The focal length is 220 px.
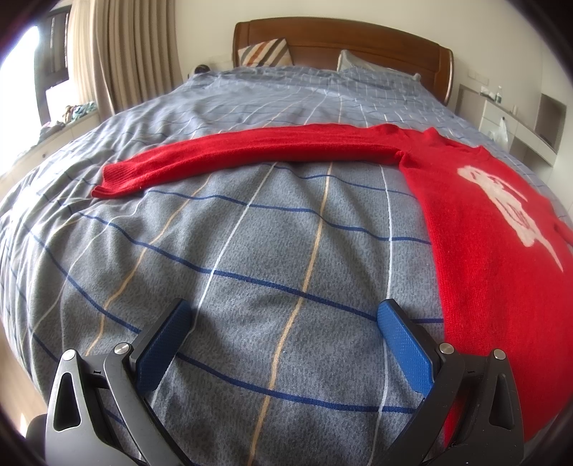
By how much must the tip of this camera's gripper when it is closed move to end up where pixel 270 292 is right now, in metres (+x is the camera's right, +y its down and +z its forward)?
(-0.006, -0.009, -0.033)

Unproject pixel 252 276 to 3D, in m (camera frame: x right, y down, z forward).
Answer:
(-0.015, 0.019, 0.104)

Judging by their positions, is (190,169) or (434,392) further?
(190,169)

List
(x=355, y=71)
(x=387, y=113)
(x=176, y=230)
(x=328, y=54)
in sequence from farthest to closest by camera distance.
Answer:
(x=328, y=54)
(x=355, y=71)
(x=387, y=113)
(x=176, y=230)

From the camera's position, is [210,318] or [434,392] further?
[210,318]

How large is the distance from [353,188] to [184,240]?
12.4 centimetres

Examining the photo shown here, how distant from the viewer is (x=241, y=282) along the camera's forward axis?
102 mm

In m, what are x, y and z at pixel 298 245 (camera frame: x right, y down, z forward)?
(0.008, 0.004, 0.118)

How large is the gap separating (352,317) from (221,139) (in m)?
0.213

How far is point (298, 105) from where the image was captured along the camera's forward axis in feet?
1.251

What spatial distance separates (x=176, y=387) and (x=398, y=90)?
58.35 inches

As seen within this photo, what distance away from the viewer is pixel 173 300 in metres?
0.087

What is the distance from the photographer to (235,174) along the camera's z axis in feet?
0.551

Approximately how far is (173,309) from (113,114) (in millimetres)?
1889

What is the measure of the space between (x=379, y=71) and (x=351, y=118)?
1282 mm

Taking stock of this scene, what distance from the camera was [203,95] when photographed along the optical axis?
60.3cm

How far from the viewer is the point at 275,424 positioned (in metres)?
0.062

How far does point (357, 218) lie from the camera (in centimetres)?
13.3

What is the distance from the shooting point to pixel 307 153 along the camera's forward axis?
18.3 centimetres

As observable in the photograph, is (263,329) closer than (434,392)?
No

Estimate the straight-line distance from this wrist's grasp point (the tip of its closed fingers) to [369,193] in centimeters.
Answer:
9.7

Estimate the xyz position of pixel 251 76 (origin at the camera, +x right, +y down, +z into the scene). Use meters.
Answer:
(-0.157, -0.804, 0.886)

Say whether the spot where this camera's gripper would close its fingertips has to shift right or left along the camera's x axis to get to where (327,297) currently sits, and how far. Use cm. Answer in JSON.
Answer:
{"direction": "right", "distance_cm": 2.0}

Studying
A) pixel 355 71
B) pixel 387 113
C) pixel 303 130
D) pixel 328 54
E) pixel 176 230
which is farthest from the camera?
pixel 328 54

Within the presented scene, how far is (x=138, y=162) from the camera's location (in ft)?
0.627

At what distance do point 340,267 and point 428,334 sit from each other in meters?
0.055

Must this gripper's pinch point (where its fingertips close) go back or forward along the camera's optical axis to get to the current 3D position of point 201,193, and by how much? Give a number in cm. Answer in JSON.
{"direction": "forward", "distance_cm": 2.3}
